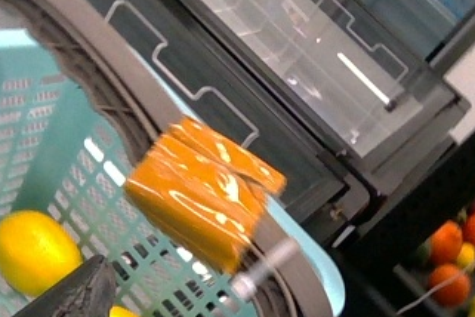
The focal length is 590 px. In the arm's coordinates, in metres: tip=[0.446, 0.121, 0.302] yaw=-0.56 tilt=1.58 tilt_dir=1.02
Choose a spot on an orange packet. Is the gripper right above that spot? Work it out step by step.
Orange packet: pixel (206, 188)
Going straight down, the gripper lands: below the image
Offset right in the image ~ -0.007 m
Offset up in the image ~ 0.095 m
Image right, in the arm's axes = (cos(yaw), sin(yaw)) = (cos(-0.56), sin(-0.56)) = (0.847, -0.531)
Image up, in the arm's axes = (-sin(yaw), cos(yaw)) = (0.531, 0.847)
Move = offset right * image right + offset up * image up = -0.007 * (0.847, -0.531) + 0.095 * (0.531, 0.847) = (0.045, 0.084) m
Target = tip + move = (0.446, 0.121) + (0.045, 0.084) = (0.491, 0.205) m
Length of the move = sqrt(0.045**2 + 0.084**2) = 0.095 m
Lined up (within 0.02 m)? 0.095 >= 0.02, so no
